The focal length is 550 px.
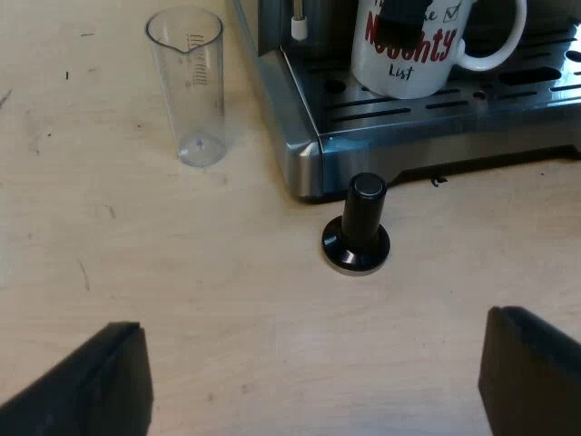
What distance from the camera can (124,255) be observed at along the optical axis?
39.0 cm

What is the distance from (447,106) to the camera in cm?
42.5

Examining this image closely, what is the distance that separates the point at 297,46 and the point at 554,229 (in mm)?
250

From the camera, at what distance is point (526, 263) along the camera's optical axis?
1.332 feet

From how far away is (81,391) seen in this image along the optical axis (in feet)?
0.286

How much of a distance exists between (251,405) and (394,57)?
259 millimetres

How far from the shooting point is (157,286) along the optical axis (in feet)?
1.234

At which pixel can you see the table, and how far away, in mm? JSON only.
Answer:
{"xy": [182, 300], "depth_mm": 370}

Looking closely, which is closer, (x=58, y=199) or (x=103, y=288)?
(x=103, y=288)

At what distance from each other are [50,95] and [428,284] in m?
0.365

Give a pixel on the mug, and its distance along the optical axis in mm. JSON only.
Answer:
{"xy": [404, 64], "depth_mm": 402}

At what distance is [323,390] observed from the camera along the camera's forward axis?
336 millimetres

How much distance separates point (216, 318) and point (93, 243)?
10.9 cm

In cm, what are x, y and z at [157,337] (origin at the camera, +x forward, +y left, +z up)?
(35.2, 8.9, -6.7)

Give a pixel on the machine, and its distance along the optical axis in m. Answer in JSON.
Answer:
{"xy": [304, 154], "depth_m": 0.393}

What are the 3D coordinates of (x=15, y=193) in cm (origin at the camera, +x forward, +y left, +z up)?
(42.1, 21.4, 2.9)

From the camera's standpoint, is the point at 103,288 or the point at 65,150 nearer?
the point at 103,288

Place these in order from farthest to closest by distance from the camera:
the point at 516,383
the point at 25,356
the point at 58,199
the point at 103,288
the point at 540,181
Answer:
the point at 540,181 → the point at 58,199 → the point at 103,288 → the point at 25,356 → the point at 516,383

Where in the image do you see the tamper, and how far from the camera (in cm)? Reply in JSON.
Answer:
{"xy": [357, 228], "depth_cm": 36.9}

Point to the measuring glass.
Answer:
[191,91]

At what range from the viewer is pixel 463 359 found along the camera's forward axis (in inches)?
13.96

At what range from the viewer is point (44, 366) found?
336 millimetres
